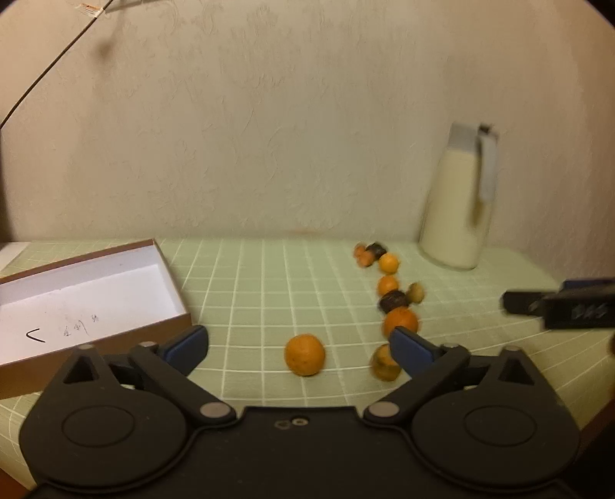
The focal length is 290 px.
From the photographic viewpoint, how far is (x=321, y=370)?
268 mm

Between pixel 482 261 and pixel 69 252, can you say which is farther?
pixel 482 261

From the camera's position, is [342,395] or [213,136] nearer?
[342,395]

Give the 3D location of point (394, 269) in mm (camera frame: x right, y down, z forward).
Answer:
(149, 14, 444)

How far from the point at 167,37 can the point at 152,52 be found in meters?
0.038

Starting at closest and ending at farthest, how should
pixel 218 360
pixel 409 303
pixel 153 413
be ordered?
pixel 153 413 → pixel 218 360 → pixel 409 303

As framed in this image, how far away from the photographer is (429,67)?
43.5 centimetres

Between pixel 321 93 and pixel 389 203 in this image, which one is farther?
pixel 389 203

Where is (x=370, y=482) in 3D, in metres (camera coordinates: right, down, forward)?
(0.012, 0.040, 0.039)

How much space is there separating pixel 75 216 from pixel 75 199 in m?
0.040

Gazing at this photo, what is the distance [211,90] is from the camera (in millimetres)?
423

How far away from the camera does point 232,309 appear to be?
34.5 cm

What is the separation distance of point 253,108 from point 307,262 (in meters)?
0.289

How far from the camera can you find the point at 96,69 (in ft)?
1.152

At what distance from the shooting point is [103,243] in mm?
455

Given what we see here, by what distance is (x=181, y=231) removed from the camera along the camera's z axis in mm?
531

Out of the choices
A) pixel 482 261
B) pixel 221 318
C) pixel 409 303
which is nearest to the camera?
pixel 221 318

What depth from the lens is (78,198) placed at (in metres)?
0.460

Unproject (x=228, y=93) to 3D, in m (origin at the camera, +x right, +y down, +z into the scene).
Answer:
(-0.128, -0.295, 0.430)

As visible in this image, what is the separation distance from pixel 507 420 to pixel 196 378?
25.6 centimetres

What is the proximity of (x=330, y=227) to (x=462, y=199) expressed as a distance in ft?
0.861

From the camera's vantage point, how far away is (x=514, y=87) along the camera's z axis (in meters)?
0.449

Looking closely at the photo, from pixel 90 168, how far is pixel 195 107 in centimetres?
25.1
